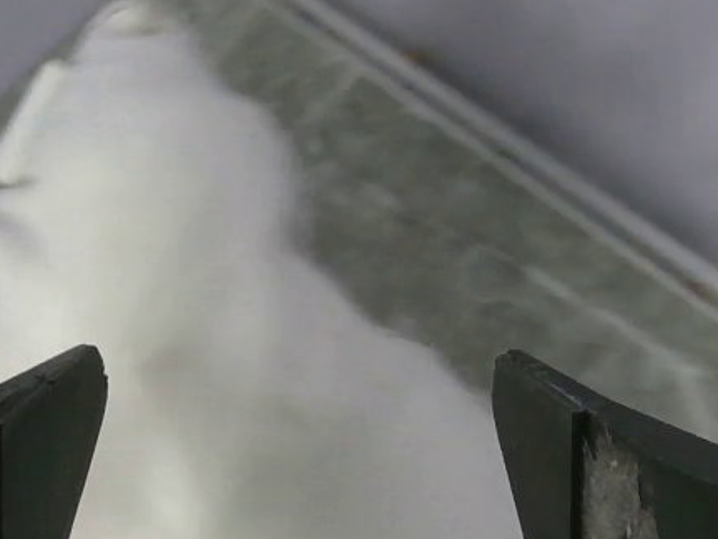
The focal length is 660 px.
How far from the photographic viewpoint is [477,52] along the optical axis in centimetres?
41.2

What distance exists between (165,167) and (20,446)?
37.2cm

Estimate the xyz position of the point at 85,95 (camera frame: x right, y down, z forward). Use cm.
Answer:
(-20.7, -13.1, 48.4)

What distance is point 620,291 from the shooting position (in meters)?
0.36

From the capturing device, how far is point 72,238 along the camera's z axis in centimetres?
44.0

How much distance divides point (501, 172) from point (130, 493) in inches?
11.35

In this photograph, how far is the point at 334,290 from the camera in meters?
0.39

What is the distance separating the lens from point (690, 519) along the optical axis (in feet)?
0.23

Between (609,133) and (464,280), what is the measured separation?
0.11 meters

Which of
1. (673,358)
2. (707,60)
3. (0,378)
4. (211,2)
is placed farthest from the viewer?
(211,2)

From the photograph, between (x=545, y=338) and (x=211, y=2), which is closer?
(x=545, y=338)

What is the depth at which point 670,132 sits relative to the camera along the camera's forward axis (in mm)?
333

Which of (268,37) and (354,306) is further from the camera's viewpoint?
(268,37)

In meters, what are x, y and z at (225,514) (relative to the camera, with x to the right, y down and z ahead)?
(-0.074, 0.135, 0.353)

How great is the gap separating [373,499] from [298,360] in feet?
0.29

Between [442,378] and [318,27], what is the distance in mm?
266

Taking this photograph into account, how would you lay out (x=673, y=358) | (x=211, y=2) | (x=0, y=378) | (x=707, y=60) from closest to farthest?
(x=707, y=60) → (x=673, y=358) → (x=0, y=378) → (x=211, y=2)

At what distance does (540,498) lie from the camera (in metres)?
0.11

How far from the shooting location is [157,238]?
0.43 metres

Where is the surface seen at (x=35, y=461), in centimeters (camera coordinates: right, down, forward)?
(-5.2, 3.1, 10.2)

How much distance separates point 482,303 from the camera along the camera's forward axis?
369mm

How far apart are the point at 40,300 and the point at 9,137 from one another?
0.474ft
